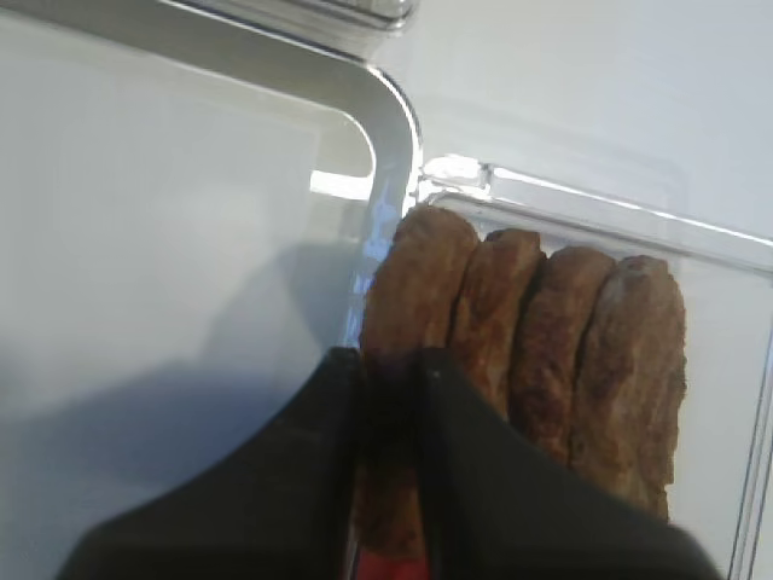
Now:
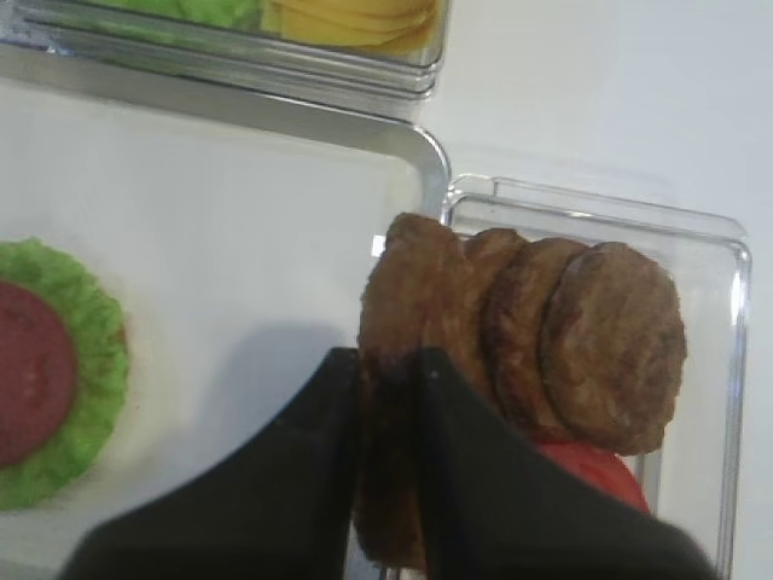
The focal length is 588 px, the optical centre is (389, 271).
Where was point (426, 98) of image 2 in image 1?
[396, 31]
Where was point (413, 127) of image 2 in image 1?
[372, 70]
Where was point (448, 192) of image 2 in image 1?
[419, 174]
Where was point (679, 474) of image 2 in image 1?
hidden
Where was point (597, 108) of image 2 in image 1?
[604, 65]
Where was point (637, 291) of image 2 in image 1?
[659, 330]
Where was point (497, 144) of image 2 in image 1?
[476, 102]
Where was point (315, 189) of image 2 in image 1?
[220, 146]
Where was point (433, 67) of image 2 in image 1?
out of view
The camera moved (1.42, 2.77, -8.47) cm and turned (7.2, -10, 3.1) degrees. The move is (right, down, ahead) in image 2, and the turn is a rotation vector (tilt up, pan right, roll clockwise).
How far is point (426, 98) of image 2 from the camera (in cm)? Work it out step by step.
Match in image 1: (396, 31)
Lens distortion: small
Without the rotation = (396, 31) rotated by (-7.2, 10, -3.1) degrees = (487, 108)
Parallax in x = 487 - 426 = 61 px
Pixels from centre = 487 - 389 = 98 px
Depth = (focal length * move right - pixels from centre * move ahead) / parallax = (588 * 1.42 - 98 * (-8.47)) / 61 = (834.96 - (-830.06)) / 61 = 1665.02 / 61 = 27.3 cm
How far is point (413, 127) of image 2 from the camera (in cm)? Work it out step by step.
Match in image 1: (372, 70)
Lens distortion: small
Without the rotation = (372, 70) rotated by (-7.2, 10, -3.1) degrees = (465, 147)
Parallax in x = 465 - 413 = 52 px
Pixels from centre = 465 - 389 = 76 px
Depth = (focal length * move right - pixels from centre * move ahead) / parallax = (588 * 1.42 - 76 * (-8.47)) / 52 = (834.96 - (-643.72)) / 52 = 1478.68 / 52 = 28.4 cm
